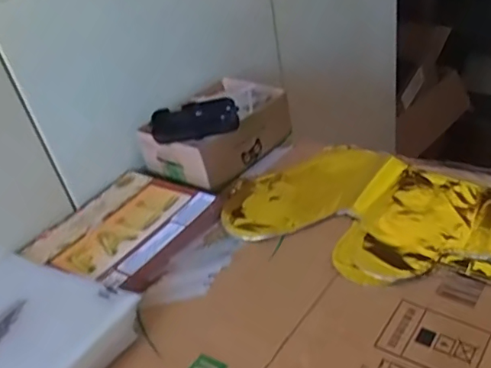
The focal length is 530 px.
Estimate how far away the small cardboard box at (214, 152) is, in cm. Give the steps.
Opposite edges: (150, 172), (285, 91)
Physical size ≈ 22.3 cm
Apparent size = √((285 - 150)² + (172 - 91)²) = 157 px
Depth = focal length · physical size / apparent size = 530 · 22.3 / 157 = 75.3 cm
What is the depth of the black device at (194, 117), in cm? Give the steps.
Opposite edges: (150, 132), (238, 109)
Physical size ≈ 11.5 cm
Apparent size = √((238 - 150)² + (132 - 109)²) = 91 px
Depth = focal length · physical size / apparent size = 530 · 11.5 / 91 = 67.0 cm
